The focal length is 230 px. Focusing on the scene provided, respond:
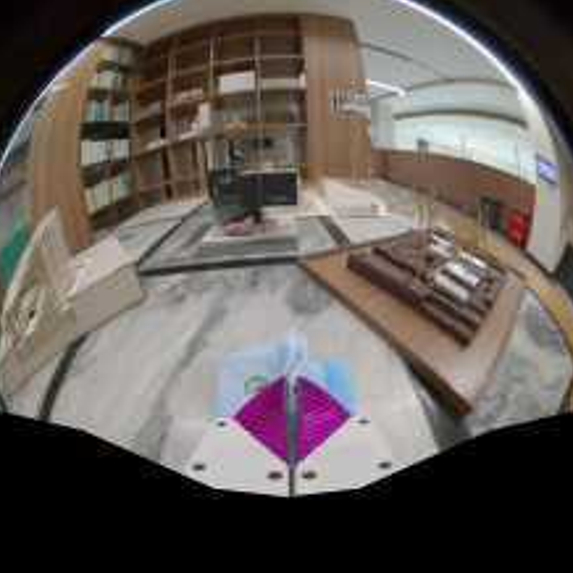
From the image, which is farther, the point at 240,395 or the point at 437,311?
the point at 437,311

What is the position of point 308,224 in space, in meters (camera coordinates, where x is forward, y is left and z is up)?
(0.760, -0.076, 0.210)

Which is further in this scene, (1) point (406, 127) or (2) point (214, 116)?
(1) point (406, 127)

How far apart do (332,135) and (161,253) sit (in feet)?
7.912

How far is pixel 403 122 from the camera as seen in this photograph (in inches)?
202.80

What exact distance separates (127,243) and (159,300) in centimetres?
58.0

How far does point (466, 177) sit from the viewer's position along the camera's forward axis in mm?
3422

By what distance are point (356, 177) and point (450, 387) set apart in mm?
2723

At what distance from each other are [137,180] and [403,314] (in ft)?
10.268

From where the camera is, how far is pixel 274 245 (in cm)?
59.5

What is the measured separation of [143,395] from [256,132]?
2.991m

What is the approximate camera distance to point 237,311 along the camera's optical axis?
0.377 m

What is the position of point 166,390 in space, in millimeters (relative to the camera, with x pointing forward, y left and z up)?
(241, 152, -131)

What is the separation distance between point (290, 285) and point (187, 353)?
227mm

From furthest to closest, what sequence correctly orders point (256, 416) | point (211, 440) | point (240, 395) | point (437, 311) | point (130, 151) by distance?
point (130, 151) → point (437, 311) → point (240, 395) → point (256, 416) → point (211, 440)

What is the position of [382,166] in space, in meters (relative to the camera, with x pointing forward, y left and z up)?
(5.915, -2.934, 3.673)

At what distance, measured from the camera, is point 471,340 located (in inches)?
10.32

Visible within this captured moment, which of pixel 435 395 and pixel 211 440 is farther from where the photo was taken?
pixel 435 395

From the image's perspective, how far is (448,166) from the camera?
3851mm

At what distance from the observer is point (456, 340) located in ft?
0.889

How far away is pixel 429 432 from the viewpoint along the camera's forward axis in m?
0.173

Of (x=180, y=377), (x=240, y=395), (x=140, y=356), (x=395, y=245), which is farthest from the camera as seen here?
(x=395, y=245)

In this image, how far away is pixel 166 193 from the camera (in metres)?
3.122
